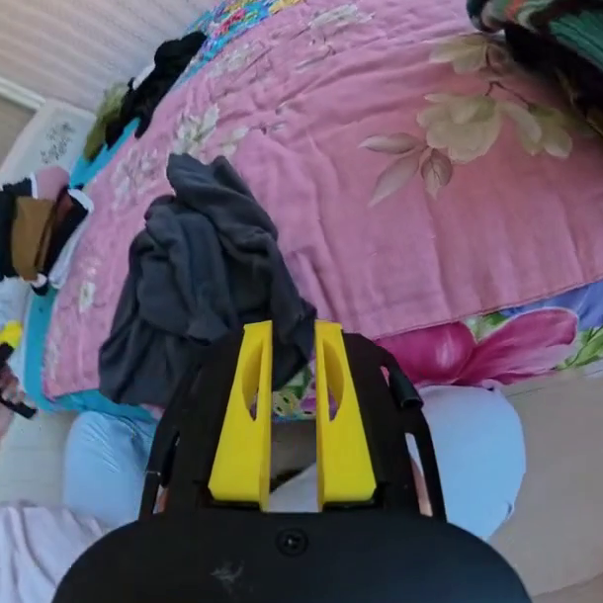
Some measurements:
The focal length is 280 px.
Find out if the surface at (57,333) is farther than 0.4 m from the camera yes
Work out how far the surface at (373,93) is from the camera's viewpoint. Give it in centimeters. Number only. 24.0
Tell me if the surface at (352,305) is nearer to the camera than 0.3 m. yes
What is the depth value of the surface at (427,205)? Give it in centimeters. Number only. 19.0
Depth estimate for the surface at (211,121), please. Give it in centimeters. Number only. 40.9
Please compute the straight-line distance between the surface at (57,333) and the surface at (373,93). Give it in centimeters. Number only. 85.9
